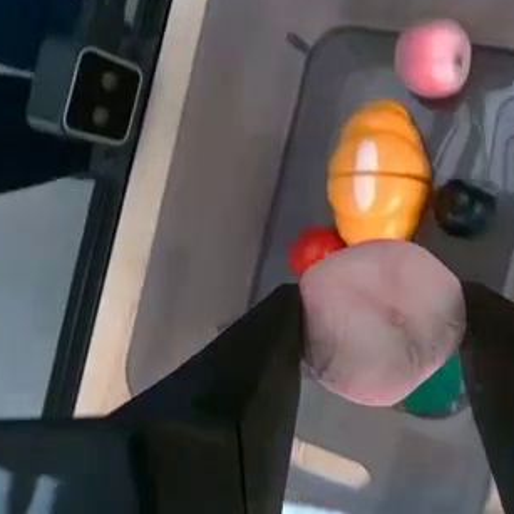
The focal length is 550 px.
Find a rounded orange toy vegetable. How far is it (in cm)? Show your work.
Location: (379, 164)
Edge pixels: (328, 177), (429, 165)
Apparent size = sqrt((429 - 328)^2 + (177 - 165)^2) = 102 px
Physical size: about 4.5 cm
Depth = focal length * physical size / apparent size = 550 * 4.5 / 102 = 24.3 cm
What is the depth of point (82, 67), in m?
0.26
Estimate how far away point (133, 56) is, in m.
0.30
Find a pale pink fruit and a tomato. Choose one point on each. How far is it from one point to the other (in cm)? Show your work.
Pale pink fruit: pixel (434, 51), depth: about 22.6 cm
Tomato: pixel (312, 245), depth: about 25.1 cm
Difference across the image: about 9.7 cm
Depth difference = 25.1 - 22.6 = 2.5 cm
Distance = sqrt(difference across the image^2 + depth difference^2) = sqrt(9.7^2 + 2.5^2) = 10.0 cm
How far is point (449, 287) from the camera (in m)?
0.10
